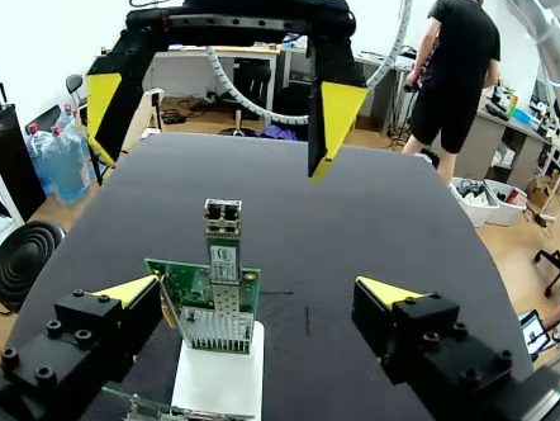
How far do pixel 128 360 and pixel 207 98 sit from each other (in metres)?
3.040

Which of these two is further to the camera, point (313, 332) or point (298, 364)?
point (313, 332)

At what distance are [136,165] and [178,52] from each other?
6.543 ft

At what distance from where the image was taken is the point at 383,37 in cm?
221.4

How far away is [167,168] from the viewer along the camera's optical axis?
0.455 metres

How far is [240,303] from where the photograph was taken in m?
0.160

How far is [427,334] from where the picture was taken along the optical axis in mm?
70

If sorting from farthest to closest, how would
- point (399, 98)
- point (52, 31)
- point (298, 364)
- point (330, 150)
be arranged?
point (399, 98), point (52, 31), point (298, 364), point (330, 150)

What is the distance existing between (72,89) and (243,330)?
2.336 metres

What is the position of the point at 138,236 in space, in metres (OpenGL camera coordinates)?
(-0.192, -0.040, -0.329)

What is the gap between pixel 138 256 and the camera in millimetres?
304

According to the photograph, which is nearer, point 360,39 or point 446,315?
point 446,315

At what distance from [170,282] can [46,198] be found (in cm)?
196.8

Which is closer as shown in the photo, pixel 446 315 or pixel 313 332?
pixel 446 315

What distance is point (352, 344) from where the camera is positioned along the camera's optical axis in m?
0.255

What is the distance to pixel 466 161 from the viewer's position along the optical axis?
5.154ft

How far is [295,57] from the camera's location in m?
2.337

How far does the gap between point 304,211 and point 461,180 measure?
1787mm

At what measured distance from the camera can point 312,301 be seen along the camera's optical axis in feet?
0.965

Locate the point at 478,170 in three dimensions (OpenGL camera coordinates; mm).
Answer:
(1529, 254, -1613)

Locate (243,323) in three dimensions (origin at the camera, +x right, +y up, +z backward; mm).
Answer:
(-25, -83, -181)

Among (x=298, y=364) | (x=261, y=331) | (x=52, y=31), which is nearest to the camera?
(x=298, y=364)

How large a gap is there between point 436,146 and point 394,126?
0.701 metres
